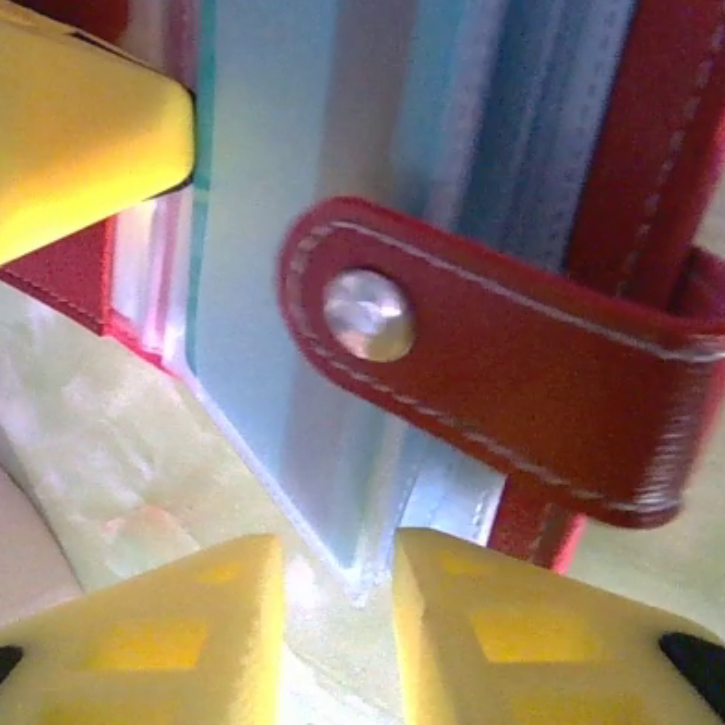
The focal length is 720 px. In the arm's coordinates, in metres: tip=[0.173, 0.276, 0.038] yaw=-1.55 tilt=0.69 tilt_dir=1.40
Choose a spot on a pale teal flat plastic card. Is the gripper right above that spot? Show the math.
Pale teal flat plastic card: at (283, 115)
Going straight down, the gripper lands at: (442, 475)
Error right in the image: about -0.016 m
Error up in the image: about 0.055 m
Image right, in the arm's axes = (cos(yaw), sin(yaw)) = (cos(-1.55), sin(-1.55)) = (0.021, -1.000)
Image up, in the arm's axes = (-sin(yaw), cos(yaw)) = (1.000, 0.021)
Move = error right * image right + error up * image up = -0.016 * (0.021, -1.000) + 0.055 * (1.000, 0.021) = (0.055, 0.017) m
New position = tip + move = (0.173, 0.276) + (0.055, 0.017) = (0.228, 0.293) m
Distance to move = sqrt(0.055^2 + 0.017^2) = 0.058 m
Lined up (within 0.02 m)? 0.058 >= 0.02, so no
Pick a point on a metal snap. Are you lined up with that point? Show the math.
Metal snap: at (368, 317)
Going straight down, the gripper lands at: (442, 475)
Error right in the image: about 0.008 m, ignoring height (the point only appears left of the landing spot because of the viewpoint)
Error up in the image: about 0.037 m
Image right, in the arm's axes = (cos(yaw), sin(yaw)) = (cos(-1.55), sin(-1.55)) = (0.021, -1.000)
Image up, in the arm's axes = (-sin(yaw), cos(yaw)) = (1.000, 0.021)
Move = error right * image right + error up * image up = 0.008 * (0.021, -1.000) + 0.037 * (1.000, 0.021) = (0.037, -0.007) m
New position = tip + move = (0.173, 0.276) + (0.037, -0.007) = (0.210, 0.269) m
Distance to move = sqrt(0.037^2 + (-0.007)^2) = 0.038 m
Lined up (within 0.02 m)? 0.038 >= 0.02, so no
